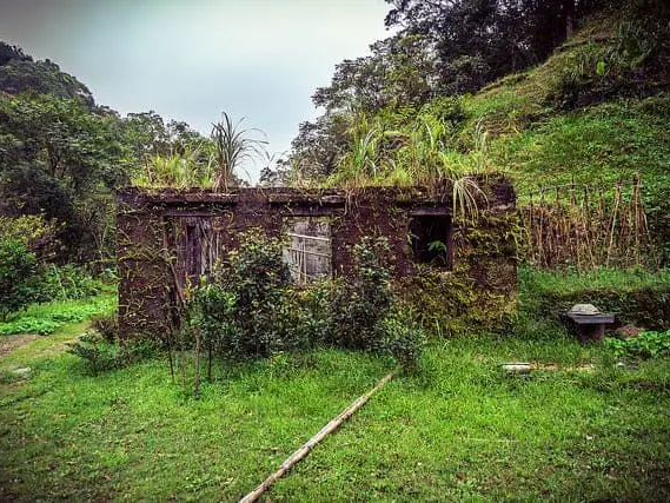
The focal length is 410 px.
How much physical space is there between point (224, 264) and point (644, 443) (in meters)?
5.94

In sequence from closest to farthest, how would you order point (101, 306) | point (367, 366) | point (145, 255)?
point (367, 366) < point (145, 255) < point (101, 306)

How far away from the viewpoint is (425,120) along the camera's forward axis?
7291 millimetres

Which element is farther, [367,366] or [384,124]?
[384,124]

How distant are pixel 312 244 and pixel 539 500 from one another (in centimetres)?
1127

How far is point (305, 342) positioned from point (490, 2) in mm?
25772

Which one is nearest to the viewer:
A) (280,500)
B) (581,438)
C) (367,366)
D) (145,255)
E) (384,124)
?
(280,500)

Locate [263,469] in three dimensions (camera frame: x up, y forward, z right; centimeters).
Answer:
(-189, 350, -62)

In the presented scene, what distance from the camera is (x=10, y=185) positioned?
46.5 feet

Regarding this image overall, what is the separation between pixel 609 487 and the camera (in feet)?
10.5

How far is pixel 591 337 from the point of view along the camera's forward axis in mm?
6534

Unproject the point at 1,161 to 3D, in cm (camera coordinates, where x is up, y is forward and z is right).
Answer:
(323, 1439, -1202)

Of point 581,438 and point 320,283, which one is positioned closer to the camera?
point 581,438

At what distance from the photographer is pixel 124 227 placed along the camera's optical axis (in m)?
6.64

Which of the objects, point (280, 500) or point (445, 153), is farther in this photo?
point (445, 153)

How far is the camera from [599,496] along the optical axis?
3.13m

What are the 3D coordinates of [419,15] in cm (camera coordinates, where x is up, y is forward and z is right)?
(1515, 2619, 544)

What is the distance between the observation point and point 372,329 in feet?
19.9

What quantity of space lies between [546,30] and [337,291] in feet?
85.8

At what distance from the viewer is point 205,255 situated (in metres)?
8.44

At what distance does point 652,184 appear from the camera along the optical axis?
1029 centimetres

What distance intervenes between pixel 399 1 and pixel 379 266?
2668 cm

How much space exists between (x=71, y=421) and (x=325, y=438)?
2921mm
